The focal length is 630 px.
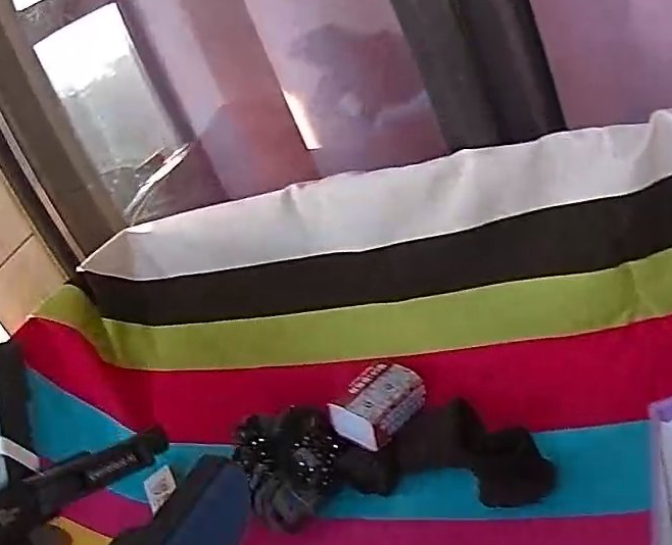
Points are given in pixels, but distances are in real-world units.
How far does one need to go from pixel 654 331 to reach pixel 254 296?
286 millimetres

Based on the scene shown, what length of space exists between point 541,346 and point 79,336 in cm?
37.4

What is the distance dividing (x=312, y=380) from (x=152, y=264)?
0.180m

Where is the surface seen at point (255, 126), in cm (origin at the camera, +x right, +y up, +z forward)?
(-8.2, 14.0, 59.9)

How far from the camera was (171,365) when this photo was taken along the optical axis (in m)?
0.520

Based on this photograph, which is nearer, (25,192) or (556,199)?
(556,199)

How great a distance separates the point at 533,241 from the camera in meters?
0.356

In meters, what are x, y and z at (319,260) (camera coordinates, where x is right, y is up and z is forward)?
(-0.012, 0.008, 0.440)

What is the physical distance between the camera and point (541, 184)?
341 mm

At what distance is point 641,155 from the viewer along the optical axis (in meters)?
0.304

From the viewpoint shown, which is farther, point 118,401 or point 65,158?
point 65,158

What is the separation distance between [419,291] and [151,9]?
0.402 meters

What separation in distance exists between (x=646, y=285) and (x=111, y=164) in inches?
23.19

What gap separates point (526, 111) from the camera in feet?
1.359

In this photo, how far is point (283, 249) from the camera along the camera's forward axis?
454 millimetres

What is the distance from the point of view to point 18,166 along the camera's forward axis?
2.002ft

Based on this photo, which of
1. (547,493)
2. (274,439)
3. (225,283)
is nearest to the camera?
(547,493)

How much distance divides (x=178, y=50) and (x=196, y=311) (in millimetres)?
263

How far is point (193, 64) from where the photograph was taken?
1.940 ft

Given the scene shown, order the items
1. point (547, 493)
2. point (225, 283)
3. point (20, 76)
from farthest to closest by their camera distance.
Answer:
point (20, 76) > point (225, 283) > point (547, 493)

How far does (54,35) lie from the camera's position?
2.006 feet

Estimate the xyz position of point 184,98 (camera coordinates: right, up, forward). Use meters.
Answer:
(-0.162, 0.175, 0.619)
